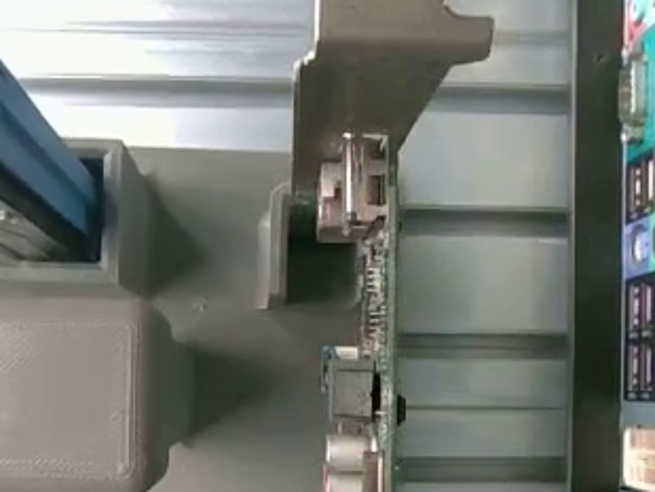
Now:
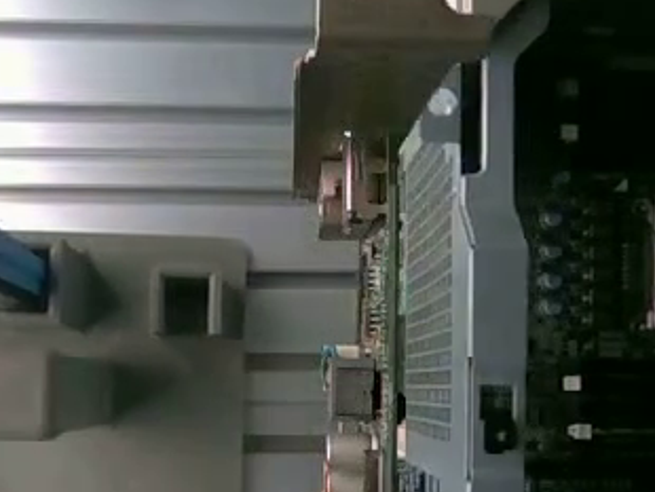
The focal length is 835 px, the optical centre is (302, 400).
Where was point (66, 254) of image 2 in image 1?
[127, 171]
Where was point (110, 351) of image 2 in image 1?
[188, 329]
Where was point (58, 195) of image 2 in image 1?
[106, 92]
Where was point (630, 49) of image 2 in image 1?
out of view
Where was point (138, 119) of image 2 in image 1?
out of view
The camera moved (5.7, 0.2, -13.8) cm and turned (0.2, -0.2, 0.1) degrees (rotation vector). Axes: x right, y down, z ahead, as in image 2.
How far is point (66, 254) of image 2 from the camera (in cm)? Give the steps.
Match in image 1: (127, 171)
Lens distortion: small
With the camera's turn undone = (127, 171) rotated by (-0.2, 0.2, -0.1) degrees = (130, 175)
Disparity in y = 175 - 254 = -79 px
Pixels from centre = 175 - 400 = -225 px
Depth = (focal length * move down - pixels from centre * move ahead) / disparity = (835 * 0.2 - (-225) * (-13.8)) / (-79) = (167 - 3105) / (-79) = -2938 / (-79) = 37.2 cm
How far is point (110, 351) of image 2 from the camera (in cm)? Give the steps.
Match in image 1: (188, 329)
Lens distortion: small
With the camera's turn undone = (188, 329) rotated by (-0.2, 0.2, -0.1) degrees = (191, 332)
Disparity in x = 191 - 110 = 81 px
Pixels from centre = 191 - 302 = -111 px
Depth = (focal length * move right - pixels from centre * move ahead) / disparity = (835 * 5.7 - (-111) * (-13.8)) / 81 = (4759.5 - 1531.8) / 81 = 3227.7 / 81 = 39.8 cm
